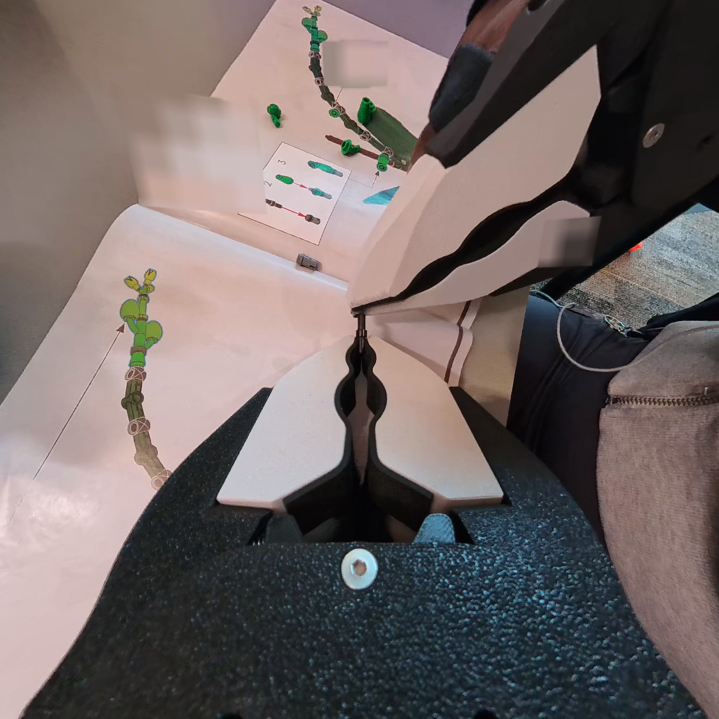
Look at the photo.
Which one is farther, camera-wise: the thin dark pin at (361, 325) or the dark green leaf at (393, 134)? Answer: the dark green leaf
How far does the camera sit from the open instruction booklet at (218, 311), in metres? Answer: 0.140 m
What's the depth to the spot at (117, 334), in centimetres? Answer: 13.0 cm
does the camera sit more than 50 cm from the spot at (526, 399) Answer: no
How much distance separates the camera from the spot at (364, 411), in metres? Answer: 0.140 m
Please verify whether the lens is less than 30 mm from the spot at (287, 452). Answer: no
